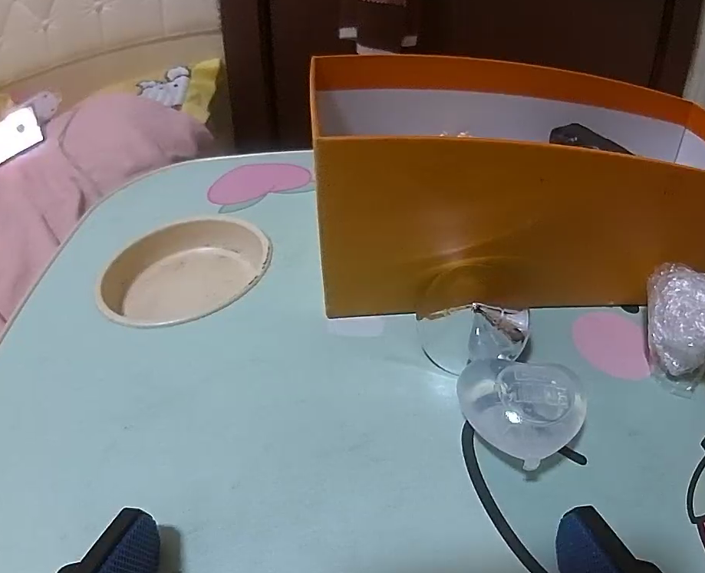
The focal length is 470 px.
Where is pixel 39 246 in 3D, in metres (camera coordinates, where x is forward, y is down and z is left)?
(0.350, -0.048, 0.275)

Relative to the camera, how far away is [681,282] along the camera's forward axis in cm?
13.8

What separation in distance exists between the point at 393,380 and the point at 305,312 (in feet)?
0.14

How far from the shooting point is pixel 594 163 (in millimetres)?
128

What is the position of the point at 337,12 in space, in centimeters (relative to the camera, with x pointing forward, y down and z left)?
(64.3, -43.0, 2.4)

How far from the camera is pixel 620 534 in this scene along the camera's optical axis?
0.10 m

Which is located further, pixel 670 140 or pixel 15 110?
pixel 15 110

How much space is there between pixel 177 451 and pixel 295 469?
3.5 centimetres

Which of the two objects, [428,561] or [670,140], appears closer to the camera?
[428,561]

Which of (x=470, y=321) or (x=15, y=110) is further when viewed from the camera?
(x=15, y=110)

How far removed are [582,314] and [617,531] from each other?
89 millimetres

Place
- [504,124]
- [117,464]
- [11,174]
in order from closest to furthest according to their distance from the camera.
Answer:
1. [117,464]
2. [504,124]
3. [11,174]

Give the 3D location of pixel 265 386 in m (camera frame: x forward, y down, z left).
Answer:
(0.141, 0.030, 0.027)

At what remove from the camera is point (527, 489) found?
0.11 metres

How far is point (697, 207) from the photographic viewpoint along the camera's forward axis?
0.14 metres

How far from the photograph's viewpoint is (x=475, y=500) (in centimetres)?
10.9

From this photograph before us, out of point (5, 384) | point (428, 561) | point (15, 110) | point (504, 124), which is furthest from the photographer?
point (15, 110)

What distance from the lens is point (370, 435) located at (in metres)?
0.13

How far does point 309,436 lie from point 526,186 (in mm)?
97

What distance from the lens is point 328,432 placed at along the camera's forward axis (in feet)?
0.42

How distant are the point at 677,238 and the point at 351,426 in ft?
0.45

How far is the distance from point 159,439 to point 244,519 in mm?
38

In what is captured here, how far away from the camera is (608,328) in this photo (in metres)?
0.16
